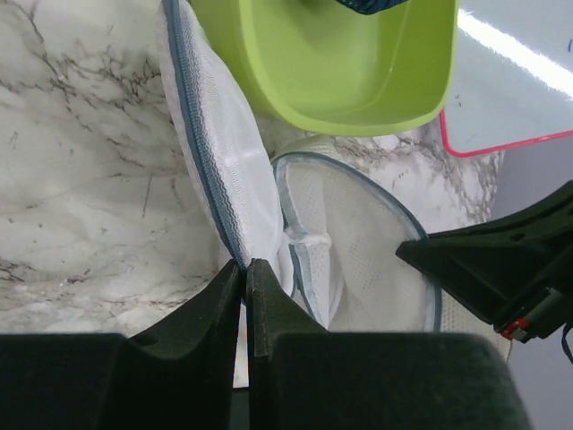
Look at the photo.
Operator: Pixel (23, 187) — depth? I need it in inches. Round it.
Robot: 8 in or so.
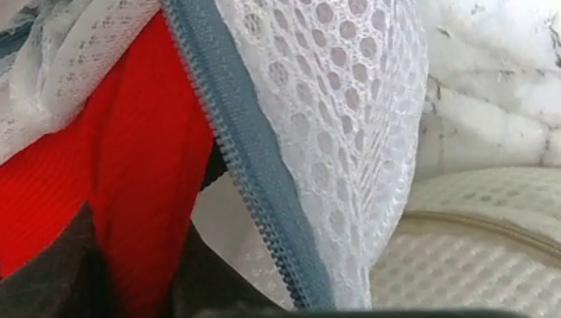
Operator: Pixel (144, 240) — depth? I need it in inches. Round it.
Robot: 4 in or so.
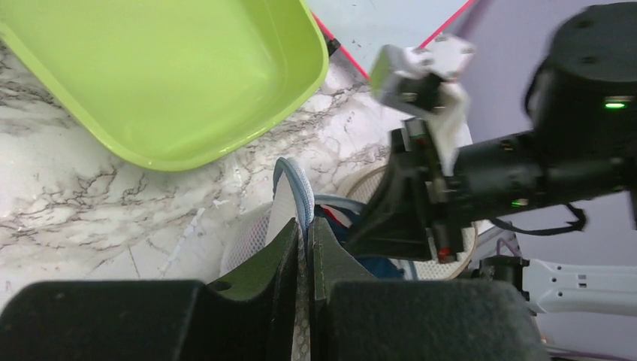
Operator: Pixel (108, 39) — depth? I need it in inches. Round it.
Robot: 12 in or so.
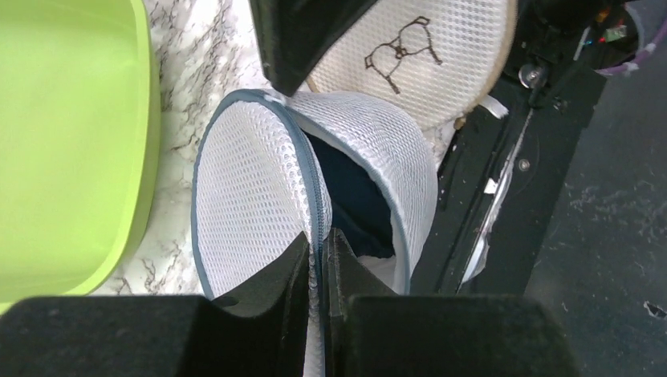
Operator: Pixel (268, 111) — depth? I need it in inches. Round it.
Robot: 6 in or so.
